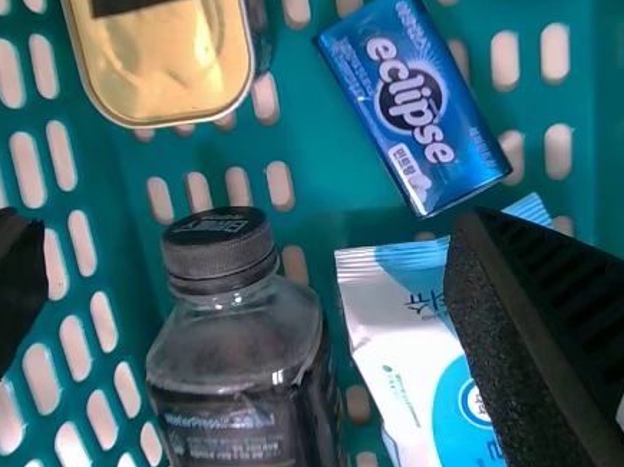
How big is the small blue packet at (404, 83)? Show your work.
Physical span ≈ 7.5 cm
Edges: (360, 8), (470, 195)
Apparent span = sqrt((470 - 360)^2 + (195 - 8)^2) = 217 px
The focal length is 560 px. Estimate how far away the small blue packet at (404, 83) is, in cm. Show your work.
Depth = focal length * physical span / apparent span = 560 * 7.5 / 217 = 19.4 cm
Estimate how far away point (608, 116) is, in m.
0.20
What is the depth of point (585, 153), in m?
0.21
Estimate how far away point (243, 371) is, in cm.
18.3
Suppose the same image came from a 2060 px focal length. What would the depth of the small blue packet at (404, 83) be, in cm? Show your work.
Depth = focal length * physical span / apparent span = 2060 * 7.5 / 217 = 71.2 cm
